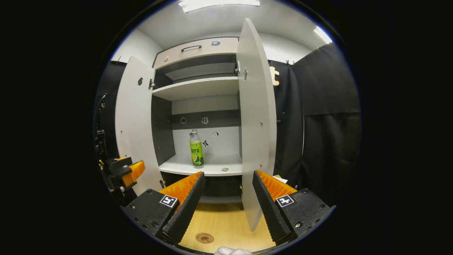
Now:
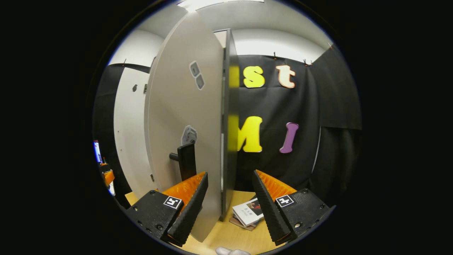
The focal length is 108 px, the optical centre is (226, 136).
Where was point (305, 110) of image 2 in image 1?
[289, 103]
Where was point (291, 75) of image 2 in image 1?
[276, 75]
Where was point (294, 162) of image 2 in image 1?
[285, 148]
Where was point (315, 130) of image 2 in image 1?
[299, 119]
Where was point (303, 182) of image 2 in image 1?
[297, 164]
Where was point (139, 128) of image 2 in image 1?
[145, 126]
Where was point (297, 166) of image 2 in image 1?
[288, 151]
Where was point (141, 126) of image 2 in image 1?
[147, 124]
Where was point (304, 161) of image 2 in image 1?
[294, 146]
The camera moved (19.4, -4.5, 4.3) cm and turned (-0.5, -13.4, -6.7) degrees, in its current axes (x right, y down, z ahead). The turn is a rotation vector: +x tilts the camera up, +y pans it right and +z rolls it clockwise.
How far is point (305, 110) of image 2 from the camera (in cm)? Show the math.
In image 1: (289, 103)
Lens distortion: too large to triangulate
Estimated depth ≈ 62.2 cm
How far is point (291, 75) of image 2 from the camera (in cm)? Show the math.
In image 1: (276, 75)
Lens distortion: too large to triangulate
Estimated depth ≈ 58.0 cm
